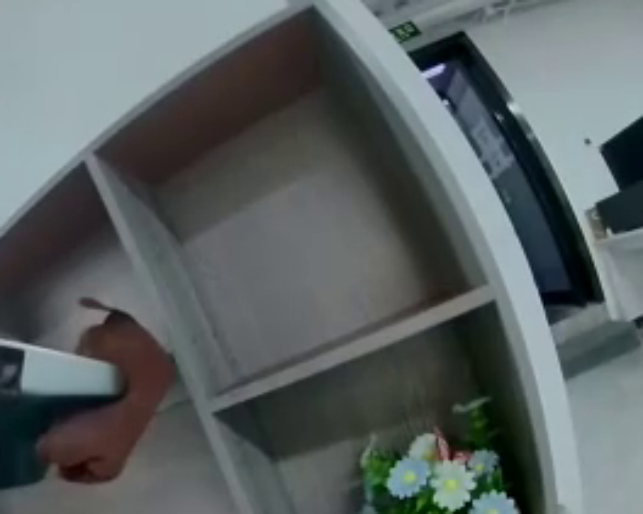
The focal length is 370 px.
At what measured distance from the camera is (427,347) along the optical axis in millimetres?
423

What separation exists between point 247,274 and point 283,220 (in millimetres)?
74

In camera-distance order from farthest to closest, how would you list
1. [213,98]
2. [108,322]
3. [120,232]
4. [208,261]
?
[208,261] → [213,98] → [120,232] → [108,322]

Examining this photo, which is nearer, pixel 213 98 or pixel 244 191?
pixel 213 98

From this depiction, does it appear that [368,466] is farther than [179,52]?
No

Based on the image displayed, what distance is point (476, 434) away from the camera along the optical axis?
0.332 m

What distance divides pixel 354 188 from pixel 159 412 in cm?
36.4

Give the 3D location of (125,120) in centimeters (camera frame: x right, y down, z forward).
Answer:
(-17.2, -14.3, 33.2)

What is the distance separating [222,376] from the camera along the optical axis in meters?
0.360

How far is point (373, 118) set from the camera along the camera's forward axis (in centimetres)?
39.2

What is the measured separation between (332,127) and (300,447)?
36.9 centimetres

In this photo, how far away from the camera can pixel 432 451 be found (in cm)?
30.4

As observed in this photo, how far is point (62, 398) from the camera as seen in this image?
17.2 centimetres

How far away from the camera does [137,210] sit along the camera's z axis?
36.8 cm

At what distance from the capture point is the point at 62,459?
15.5 centimetres

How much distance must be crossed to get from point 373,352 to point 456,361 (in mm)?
91

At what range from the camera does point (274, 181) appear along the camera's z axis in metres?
0.451

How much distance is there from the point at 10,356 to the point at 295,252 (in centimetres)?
32.2

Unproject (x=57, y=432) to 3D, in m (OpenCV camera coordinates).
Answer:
(-0.156, 0.100, 0.164)

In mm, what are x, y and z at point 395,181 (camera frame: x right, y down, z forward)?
(79, -80, 434)

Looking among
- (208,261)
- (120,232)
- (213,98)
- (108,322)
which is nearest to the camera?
(108,322)

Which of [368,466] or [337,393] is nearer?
[368,466]

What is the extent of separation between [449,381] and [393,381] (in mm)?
62
